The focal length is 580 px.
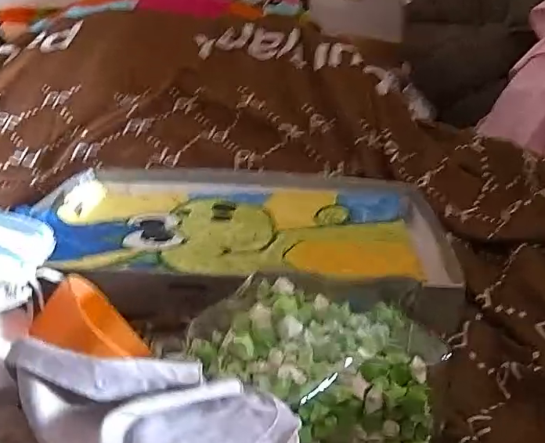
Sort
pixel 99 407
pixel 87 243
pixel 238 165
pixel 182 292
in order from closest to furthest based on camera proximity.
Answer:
pixel 99 407
pixel 182 292
pixel 87 243
pixel 238 165

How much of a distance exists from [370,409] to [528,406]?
0.105 m

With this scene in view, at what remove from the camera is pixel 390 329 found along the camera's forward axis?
315mm

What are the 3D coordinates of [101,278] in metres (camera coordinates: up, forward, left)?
(-0.036, 0.380, 0.115)

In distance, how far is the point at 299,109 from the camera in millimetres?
740

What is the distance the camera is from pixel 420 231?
0.539 metres

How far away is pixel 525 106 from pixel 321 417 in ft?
1.542

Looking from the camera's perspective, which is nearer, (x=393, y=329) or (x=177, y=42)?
(x=393, y=329)

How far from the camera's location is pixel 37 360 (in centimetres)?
21.8

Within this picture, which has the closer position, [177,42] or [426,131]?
[426,131]

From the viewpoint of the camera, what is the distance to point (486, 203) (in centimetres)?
55.8

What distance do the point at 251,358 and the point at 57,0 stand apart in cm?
122.8

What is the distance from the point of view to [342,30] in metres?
1.268

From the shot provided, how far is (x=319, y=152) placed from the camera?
0.686 metres

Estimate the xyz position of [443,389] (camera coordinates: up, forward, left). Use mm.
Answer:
(-80, 268, -85)

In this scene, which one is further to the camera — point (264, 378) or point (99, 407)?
point (264, 378)

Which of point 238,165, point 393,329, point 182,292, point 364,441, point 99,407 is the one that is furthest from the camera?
point 238,165

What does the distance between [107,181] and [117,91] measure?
0.196m

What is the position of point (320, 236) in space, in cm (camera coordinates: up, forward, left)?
(-1.4, 53.8, -4.4)

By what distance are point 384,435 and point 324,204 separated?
347mm

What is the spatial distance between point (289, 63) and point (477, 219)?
38.5 centimetres

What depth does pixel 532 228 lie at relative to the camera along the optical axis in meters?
0.430

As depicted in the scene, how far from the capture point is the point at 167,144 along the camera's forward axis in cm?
70.9
